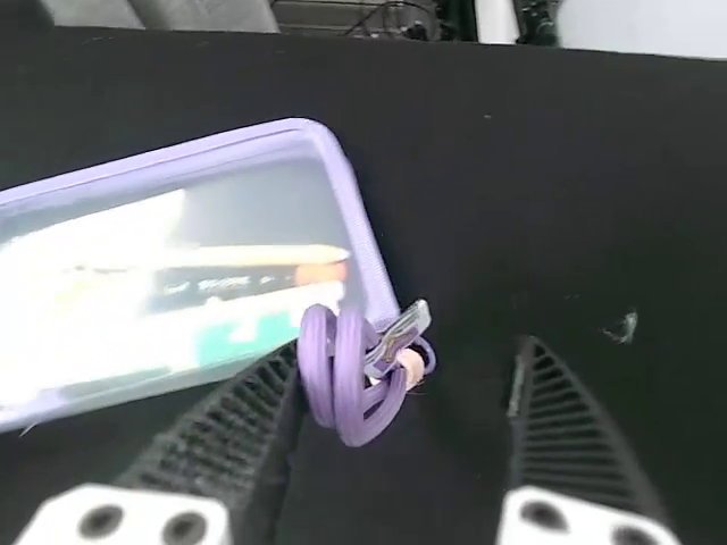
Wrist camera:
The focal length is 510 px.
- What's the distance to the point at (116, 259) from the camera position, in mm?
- 271 mm
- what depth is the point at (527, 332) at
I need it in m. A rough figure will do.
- 0.27 m
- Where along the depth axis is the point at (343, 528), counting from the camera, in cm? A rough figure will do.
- 23 cm
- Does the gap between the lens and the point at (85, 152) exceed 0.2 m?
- yes
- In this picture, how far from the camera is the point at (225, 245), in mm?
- 275 mm
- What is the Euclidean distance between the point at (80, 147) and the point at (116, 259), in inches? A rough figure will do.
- 3 in
